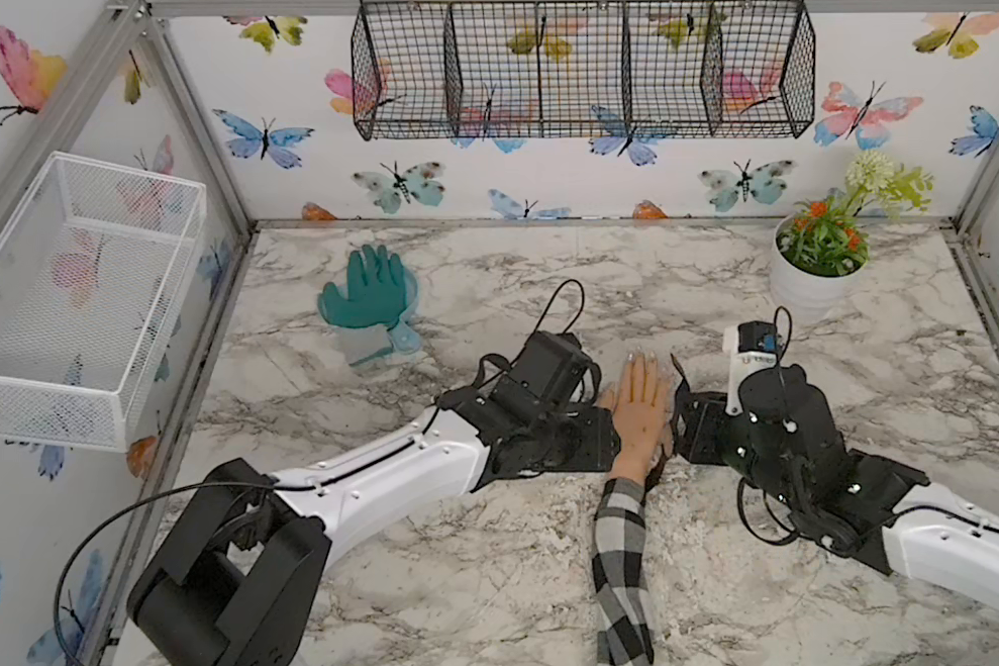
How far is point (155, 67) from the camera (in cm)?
101.0
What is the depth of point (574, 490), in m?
0.95
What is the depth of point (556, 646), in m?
0.83
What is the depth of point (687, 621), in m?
0.85
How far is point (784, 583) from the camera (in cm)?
87.5
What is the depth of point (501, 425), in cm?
64.5
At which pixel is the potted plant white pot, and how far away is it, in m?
(821, 247), 1.000 m
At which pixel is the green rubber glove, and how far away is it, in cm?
(383, 289), 114.1 cm
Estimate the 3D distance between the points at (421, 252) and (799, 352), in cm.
59.3
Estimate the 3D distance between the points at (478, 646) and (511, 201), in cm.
68.1
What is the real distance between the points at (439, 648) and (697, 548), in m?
0.31
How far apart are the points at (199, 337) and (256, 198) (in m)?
0.24
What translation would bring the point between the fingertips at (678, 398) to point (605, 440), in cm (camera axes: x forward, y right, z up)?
-3.8, -8.2, -3.8
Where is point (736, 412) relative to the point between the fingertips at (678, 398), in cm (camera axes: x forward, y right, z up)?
-9.8, 4.2, 0.0
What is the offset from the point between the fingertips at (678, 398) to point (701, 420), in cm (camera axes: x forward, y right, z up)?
-11.0, 0.6, -0.6
